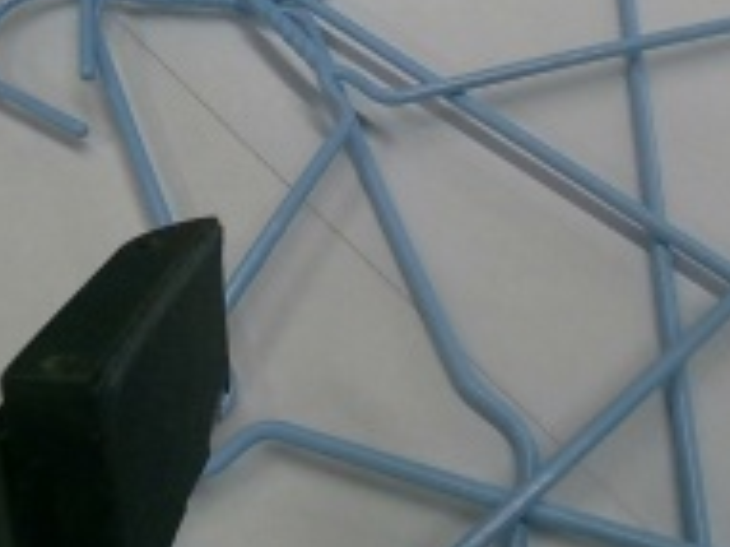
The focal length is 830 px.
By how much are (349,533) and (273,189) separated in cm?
9.3

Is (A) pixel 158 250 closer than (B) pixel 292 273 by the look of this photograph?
Yes

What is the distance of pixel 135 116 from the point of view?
241 mm

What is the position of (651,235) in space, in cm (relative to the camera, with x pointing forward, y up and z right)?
(20.9, 1.0, 7.4)

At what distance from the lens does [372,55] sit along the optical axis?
24.8 cm

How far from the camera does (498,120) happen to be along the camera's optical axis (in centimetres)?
22.7

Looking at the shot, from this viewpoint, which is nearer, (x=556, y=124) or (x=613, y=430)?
(x=613, y=430)

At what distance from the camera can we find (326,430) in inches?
7.55

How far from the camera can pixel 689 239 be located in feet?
0.665

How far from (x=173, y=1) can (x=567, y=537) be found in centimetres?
19.3

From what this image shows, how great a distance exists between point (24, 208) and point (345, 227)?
0.285 feet

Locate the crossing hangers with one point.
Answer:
[472,158]

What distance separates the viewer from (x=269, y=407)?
0.641 ft

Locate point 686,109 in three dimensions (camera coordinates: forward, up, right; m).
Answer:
(0.229, 0.047, 0.092)

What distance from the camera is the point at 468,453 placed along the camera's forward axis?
0.612ft

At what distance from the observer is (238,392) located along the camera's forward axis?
0.649 ft

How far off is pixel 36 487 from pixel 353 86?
0.186 metres

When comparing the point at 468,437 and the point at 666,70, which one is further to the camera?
the point at 666,70
